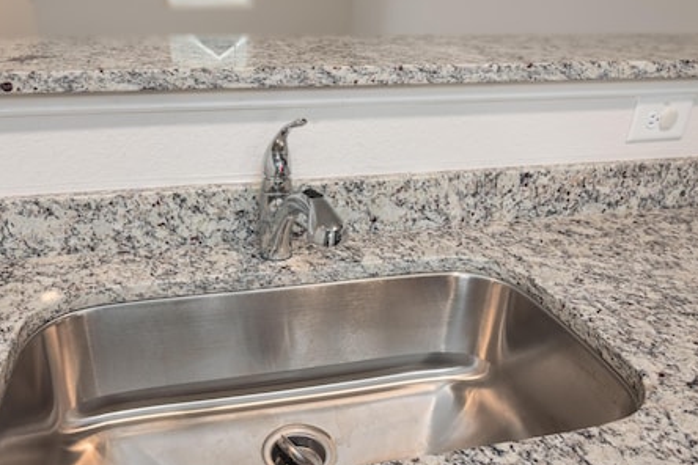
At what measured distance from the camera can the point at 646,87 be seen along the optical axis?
1003 millimetres

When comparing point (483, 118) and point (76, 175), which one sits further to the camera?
point (483, 118)

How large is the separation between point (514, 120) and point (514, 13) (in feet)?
7.92

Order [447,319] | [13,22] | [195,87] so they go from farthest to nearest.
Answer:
[13,22] > [447,319] > [195,87]

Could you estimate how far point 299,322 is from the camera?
32.2 inches

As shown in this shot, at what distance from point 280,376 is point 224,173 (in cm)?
30

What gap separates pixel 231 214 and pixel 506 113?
0.45 meters

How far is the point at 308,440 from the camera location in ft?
2.52

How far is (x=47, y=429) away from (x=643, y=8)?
252 centimetres

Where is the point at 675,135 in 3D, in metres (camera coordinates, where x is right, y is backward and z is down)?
(0.54, -1.06, -0.16)

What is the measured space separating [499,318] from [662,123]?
1.51ft

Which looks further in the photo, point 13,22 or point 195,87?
point 13,22

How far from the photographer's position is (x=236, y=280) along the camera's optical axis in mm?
769

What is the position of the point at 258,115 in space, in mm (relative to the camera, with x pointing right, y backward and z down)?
(-128, -817, -163)

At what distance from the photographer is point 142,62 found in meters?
0.76

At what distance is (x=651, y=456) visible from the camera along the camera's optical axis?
528mm

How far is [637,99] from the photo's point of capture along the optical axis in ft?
3.32

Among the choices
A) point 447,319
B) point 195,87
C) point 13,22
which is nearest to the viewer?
point 195,87

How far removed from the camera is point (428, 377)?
0.88m

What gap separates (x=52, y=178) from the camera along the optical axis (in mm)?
758

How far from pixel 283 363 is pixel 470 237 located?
345 millimetres

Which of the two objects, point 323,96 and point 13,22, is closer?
point 323,96

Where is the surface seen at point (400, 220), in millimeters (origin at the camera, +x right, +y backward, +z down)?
(77, -920, -17)
